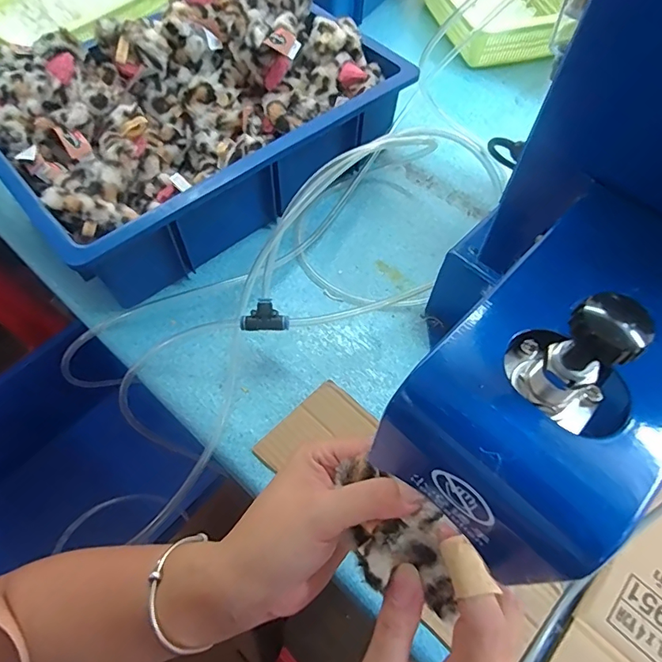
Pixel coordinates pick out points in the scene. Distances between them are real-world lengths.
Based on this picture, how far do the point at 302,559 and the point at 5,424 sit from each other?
1078 millimetres

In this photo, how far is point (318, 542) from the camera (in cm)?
25.1

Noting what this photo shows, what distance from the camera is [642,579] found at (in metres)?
0.382

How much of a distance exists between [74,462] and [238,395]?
1009 millimetres

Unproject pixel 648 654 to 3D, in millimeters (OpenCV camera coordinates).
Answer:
(240, 245, 356)

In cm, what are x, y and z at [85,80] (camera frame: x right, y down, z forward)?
(-26.6, -27.2, 52.0)

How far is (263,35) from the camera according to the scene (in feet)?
1.792

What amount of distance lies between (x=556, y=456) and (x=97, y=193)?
50.4 cm

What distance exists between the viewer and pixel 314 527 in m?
0.250

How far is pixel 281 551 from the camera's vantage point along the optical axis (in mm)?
249

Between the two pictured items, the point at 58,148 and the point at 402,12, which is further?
the point at 402,12

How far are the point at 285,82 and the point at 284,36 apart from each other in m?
0.051

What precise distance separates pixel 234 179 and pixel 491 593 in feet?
1.360

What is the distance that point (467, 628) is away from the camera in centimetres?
21.6

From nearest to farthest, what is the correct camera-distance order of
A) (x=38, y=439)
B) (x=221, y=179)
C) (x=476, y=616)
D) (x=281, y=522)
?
(x=476, y=616) → (x=281, y=522) → (x=221, y=179) → (x=38, y=439)

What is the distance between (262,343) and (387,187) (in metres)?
0.277

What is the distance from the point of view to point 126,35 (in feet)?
1.782

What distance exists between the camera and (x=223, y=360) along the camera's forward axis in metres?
0.496

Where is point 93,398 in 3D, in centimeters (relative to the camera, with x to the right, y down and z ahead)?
(-62.2, 17.8, 124.1)

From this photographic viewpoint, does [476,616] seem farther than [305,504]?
No

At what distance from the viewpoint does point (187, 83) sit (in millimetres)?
596

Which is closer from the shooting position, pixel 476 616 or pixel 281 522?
pixel 476 616

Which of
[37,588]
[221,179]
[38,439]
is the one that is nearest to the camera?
[37,588]
